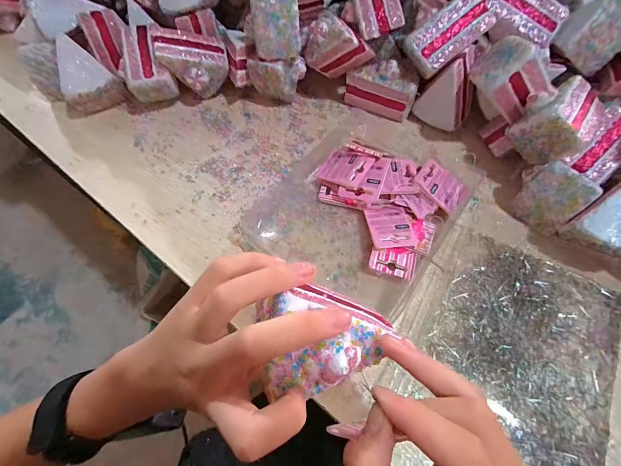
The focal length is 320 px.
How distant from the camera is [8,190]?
1.32 meters

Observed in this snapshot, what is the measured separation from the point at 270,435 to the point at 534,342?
0.27m

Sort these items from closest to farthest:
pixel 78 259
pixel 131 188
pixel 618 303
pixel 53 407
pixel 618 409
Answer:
pixel 53 407, pixel 618 409, pixel 618 303, pixel 131 188, pixel 78 259

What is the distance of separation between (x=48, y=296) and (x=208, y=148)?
3.382 ft

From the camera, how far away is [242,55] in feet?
1.30

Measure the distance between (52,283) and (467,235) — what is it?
1.29m

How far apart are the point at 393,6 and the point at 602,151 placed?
0.897ft

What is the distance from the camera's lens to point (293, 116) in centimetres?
43.8

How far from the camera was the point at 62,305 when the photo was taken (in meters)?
1.07

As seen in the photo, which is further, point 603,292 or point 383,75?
point 383,75

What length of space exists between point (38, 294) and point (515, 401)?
1351 millimetres

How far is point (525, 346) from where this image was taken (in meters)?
0.29

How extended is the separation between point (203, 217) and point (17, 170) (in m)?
1.46

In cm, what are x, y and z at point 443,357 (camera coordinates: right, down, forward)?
(12.0, 11.2, 29.2)

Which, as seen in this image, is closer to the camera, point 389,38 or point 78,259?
point 389,38

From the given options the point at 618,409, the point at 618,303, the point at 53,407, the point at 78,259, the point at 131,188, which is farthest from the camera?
the point at 78,259

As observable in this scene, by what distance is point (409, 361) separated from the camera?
0.17 metres

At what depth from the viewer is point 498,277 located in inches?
12.64

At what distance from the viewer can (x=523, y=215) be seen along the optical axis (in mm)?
353

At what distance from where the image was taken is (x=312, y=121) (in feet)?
1.42

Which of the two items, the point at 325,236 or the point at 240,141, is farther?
the point at 240,141

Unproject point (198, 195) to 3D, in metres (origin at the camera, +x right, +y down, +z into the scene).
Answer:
(-0.132, -0.044, 0.380)

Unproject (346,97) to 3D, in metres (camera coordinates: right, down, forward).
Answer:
(0.049, -0.185, 0.443)
